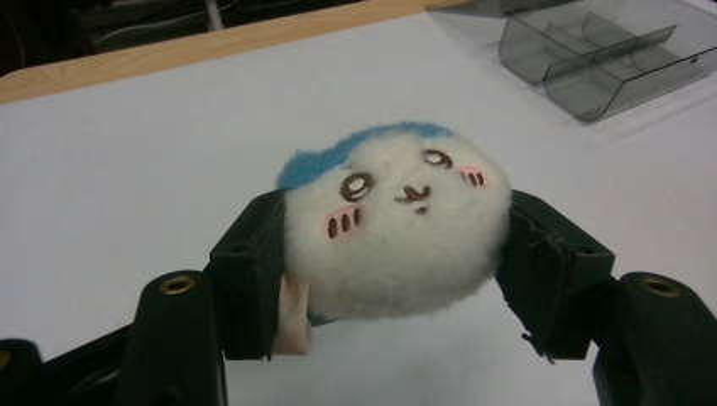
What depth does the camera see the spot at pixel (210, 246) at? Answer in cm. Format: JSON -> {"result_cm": 22.0}
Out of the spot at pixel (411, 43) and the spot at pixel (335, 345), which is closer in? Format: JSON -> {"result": "spot at pixel (335, 345)"}
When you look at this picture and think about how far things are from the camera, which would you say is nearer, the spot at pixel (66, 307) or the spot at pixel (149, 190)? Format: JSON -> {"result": "spot at pixel (66, 307)"}
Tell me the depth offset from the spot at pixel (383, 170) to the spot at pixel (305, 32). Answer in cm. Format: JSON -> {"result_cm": 34.7}
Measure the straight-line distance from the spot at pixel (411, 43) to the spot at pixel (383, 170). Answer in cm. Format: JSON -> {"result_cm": 34.6}
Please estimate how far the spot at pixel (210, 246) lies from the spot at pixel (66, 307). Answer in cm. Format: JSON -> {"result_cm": 7.7}
